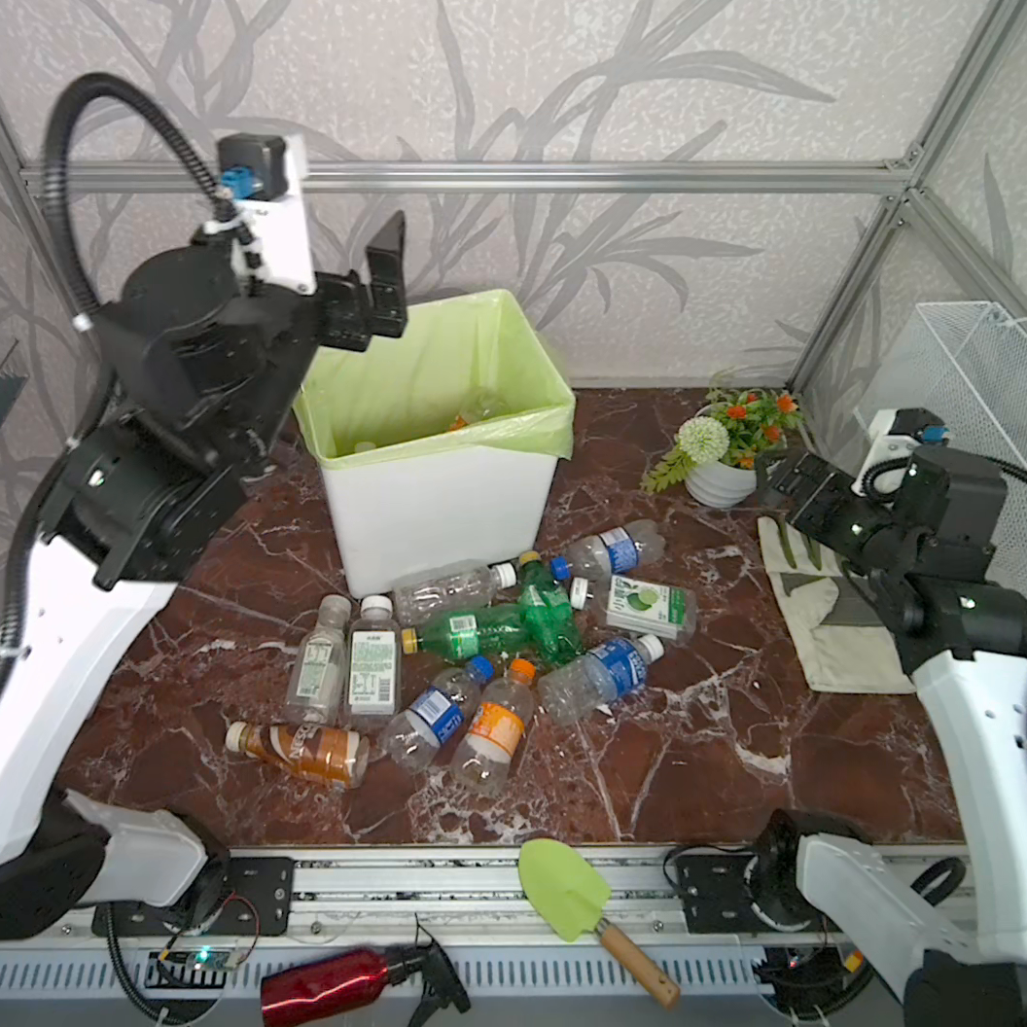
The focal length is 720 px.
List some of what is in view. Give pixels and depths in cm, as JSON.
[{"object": "clear bottle white cap", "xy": [433, 591], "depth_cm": 93.3}, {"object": "green garden trowel", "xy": [571, 892], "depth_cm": 75.5}, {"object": "green plastic soda bottle", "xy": [462, 633], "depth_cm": 88.7}]
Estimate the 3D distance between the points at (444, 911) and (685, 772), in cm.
31.6
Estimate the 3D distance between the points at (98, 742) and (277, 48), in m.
0.868
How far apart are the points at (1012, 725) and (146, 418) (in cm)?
56.3
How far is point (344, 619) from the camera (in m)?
0.940
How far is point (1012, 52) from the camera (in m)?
0.833
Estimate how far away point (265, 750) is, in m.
0.815
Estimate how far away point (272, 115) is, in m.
0.927
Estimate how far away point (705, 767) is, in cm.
84.3
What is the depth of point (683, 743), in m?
0.862
